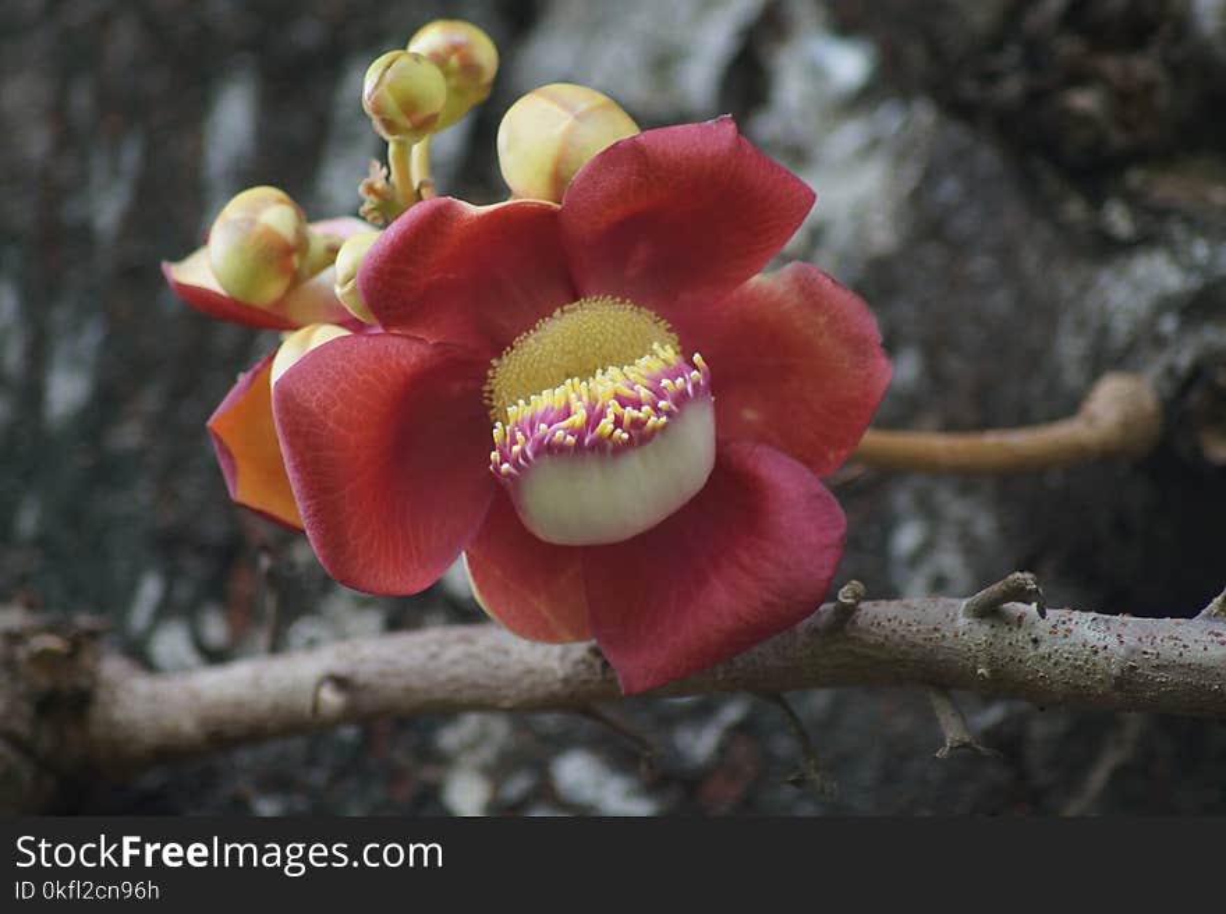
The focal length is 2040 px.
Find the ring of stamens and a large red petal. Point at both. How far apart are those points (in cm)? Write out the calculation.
Ring of stamens: pixel (601, 422), depth: about 30.6 cm
Large red petal: pixel (385, 457), depth: about 31.9 cm
Offset in the image plane: about 3.4 cm
Depth offset = 31.9 - 30.6 = 1.3 cm
Distance = sqrt(offset in the image plane^2 + depth offset^2) = sqrt(3.4^2 + 1.3^2) = 3.6 cm
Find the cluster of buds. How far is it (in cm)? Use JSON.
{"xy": [408, 124], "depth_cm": 32.1}
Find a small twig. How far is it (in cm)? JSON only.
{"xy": [1033, 445], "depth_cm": 41.8}
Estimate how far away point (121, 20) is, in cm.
53.3
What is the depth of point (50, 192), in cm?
52.4
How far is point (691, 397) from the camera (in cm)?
31.3
